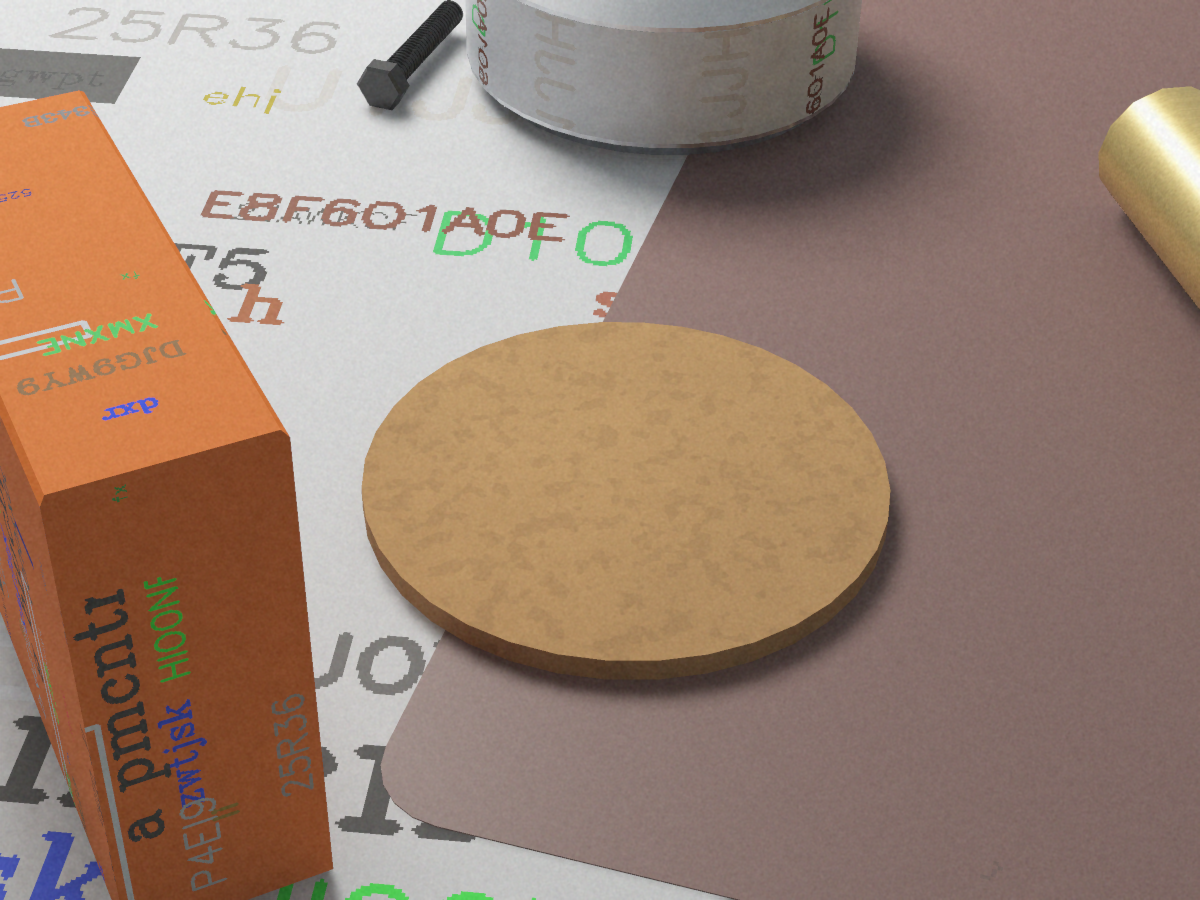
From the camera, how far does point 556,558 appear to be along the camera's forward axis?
0.324m

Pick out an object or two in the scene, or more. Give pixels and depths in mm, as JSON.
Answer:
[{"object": "coaster", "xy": [625, 500], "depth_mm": 335}]

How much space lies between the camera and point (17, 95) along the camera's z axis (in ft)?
1.452

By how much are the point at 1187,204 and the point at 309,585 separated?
174 mm

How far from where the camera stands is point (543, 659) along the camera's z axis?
30.9cm

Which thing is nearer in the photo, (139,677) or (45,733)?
(139,677)

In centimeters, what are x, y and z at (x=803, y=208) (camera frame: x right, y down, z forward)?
(4.0, -4.8, 41.2)

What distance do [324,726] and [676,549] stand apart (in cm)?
6.3

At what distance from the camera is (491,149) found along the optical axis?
0.428 meters

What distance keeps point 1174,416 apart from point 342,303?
15.1cm

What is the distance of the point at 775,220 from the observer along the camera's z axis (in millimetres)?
409

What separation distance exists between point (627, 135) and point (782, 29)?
0.037 m

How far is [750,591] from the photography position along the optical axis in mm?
319

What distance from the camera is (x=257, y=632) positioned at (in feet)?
0.815

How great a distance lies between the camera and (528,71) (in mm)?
422

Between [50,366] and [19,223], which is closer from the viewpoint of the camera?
[50,366]

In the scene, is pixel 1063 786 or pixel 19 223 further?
pixel 1063 786

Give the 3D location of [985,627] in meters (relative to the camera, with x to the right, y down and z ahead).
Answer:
(0.059, 0.027, 0.320)
